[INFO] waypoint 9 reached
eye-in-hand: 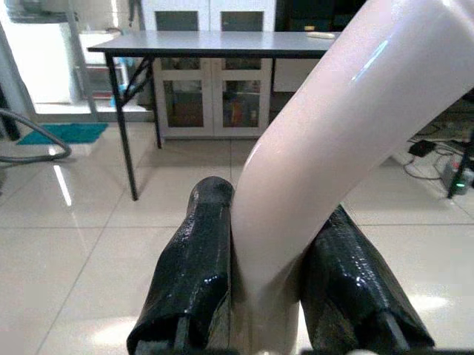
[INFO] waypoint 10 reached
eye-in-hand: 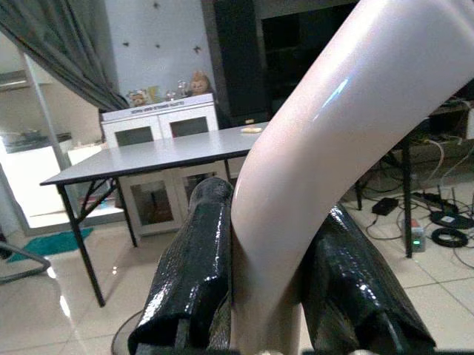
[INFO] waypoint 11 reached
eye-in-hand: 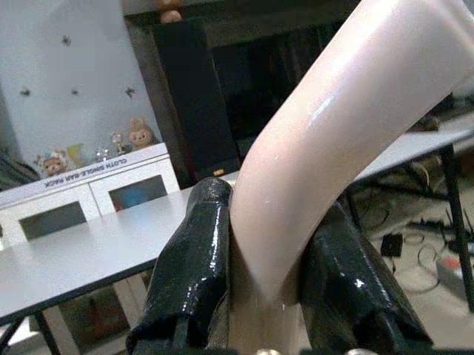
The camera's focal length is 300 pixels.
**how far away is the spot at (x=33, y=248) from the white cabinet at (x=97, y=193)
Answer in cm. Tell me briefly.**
Approximately 26 centimetres.

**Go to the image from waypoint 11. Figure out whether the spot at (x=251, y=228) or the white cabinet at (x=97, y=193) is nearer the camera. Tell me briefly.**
Closer: the spot at (x=251, y=228)

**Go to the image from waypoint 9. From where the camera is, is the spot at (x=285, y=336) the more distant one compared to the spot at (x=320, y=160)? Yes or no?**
yes

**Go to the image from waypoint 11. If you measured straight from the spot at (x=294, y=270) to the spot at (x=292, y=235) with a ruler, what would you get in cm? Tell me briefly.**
Just about 1 centimetre.

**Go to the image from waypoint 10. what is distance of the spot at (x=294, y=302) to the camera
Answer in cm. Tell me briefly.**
Roughly 7 centimetres from the viewpoint.

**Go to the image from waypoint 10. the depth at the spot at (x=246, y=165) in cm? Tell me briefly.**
About 7 centimetres from the camera.

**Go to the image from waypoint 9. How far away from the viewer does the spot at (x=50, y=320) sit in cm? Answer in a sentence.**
It's roughly 86 centimetres from the lens.

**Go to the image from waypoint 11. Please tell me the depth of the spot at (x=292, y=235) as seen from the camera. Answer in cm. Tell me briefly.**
Approximately 6 centimetres.

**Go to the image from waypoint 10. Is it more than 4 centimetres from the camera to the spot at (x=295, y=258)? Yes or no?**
yes

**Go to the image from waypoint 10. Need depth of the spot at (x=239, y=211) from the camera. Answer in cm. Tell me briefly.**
7 centimetres or so.

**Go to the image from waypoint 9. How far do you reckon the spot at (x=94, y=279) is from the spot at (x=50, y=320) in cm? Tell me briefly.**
Estimated: 15 centimetres.

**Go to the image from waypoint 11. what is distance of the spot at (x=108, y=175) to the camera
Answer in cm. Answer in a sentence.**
It's roughly 112 centimetres from the lens.

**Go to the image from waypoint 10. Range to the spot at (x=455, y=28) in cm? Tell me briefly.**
7 centimetres.

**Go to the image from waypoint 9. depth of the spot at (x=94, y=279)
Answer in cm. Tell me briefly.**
About 97 centimetres from the camera.

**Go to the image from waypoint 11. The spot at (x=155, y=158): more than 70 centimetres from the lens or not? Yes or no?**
yes

